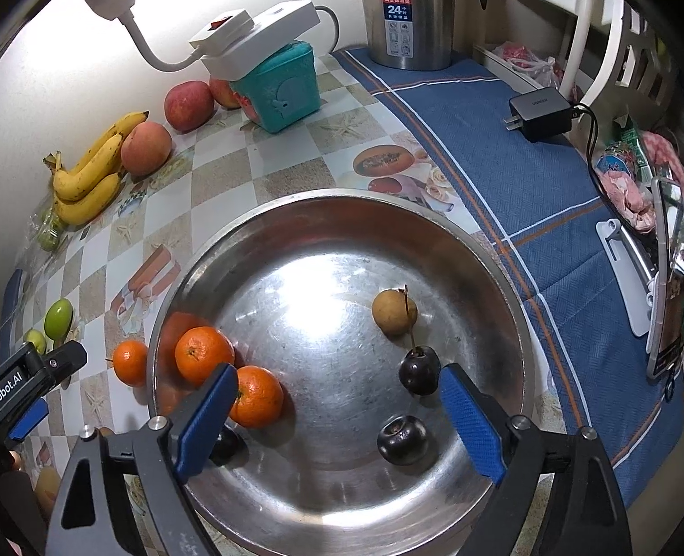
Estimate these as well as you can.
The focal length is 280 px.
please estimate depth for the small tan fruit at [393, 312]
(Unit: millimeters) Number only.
146
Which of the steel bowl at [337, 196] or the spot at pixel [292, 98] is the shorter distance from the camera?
steel bowl at [337, 196]
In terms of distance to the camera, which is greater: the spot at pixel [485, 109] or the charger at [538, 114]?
spot at pixel [485, 109]
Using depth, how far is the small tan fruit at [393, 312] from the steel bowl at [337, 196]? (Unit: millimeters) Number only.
80
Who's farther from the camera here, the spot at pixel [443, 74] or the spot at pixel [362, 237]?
spot at pixel [443, 74]
